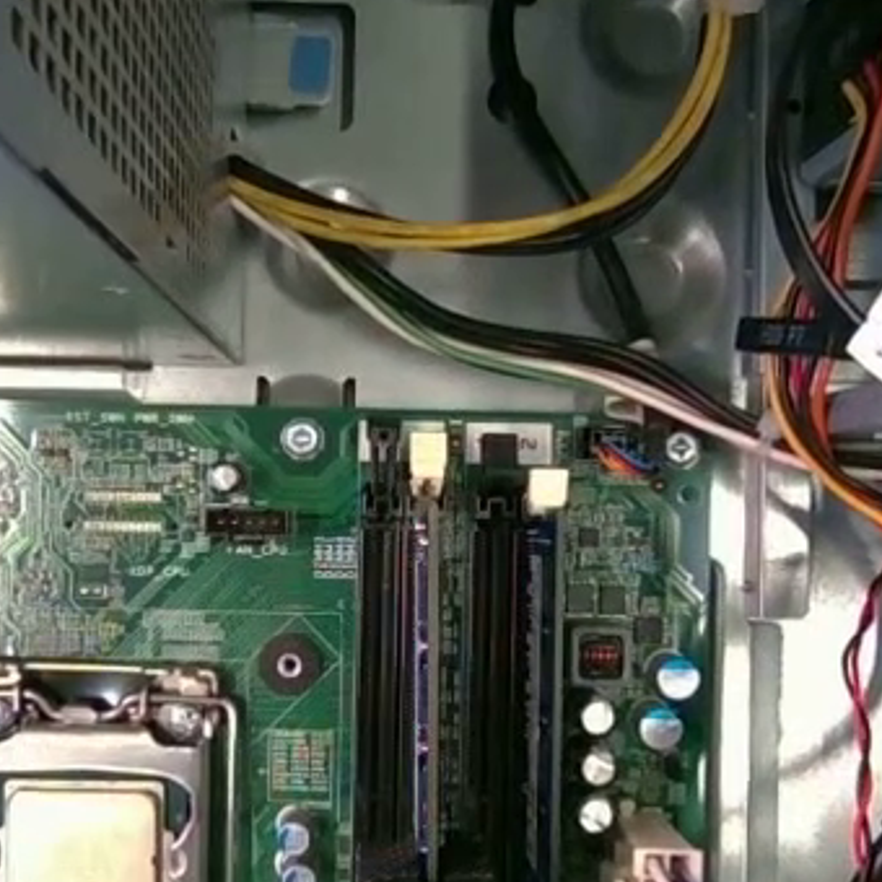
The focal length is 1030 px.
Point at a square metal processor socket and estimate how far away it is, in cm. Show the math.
Location: (79, 844)
Edges: (1, 867), (162, 867)
Size in pixels = 162 - 1 = 161 px
Real size ≈ 3.0 cm
Depth = focal length · real size / size in pixels = 1030 · 3.0 / 161 = 19.2 cm
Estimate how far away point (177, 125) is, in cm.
14.0
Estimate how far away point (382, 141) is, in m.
0.208
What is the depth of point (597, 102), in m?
0.208
